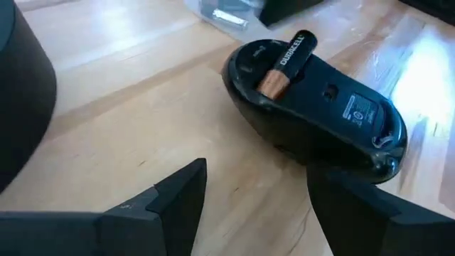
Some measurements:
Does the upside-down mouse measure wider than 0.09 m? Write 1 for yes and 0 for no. 0
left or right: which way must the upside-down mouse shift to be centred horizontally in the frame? left
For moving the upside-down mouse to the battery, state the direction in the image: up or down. up
